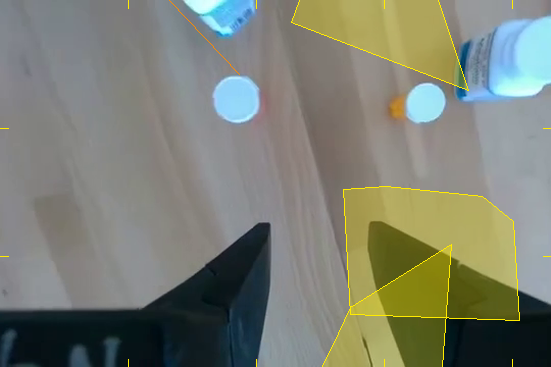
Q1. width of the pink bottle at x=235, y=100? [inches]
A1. Roughly 1.1 in.

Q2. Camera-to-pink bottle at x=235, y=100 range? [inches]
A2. Roughly 7.6 in.

